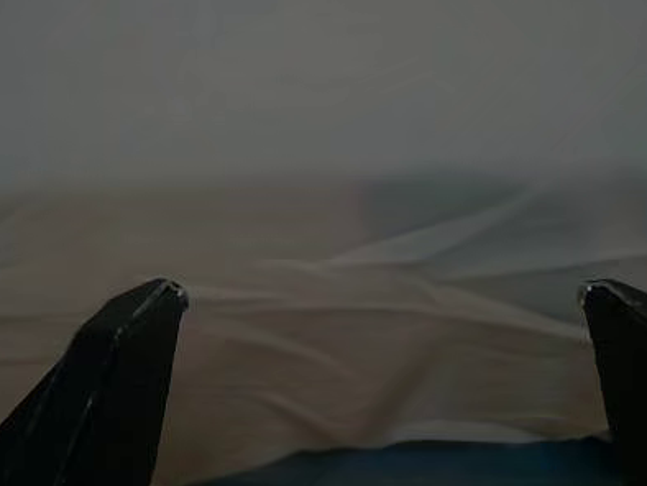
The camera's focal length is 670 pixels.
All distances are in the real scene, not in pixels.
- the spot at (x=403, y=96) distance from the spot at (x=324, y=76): 2.4 cm
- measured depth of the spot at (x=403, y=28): 19.3 cm
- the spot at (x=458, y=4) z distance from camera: 19.4 cm
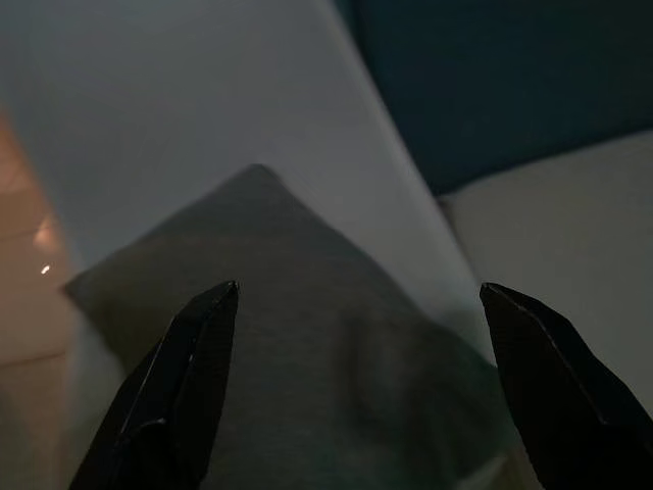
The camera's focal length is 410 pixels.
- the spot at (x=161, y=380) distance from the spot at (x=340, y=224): 37.1 cm
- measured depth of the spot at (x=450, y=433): 24.7 cm
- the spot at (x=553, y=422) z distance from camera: 7.8 cm
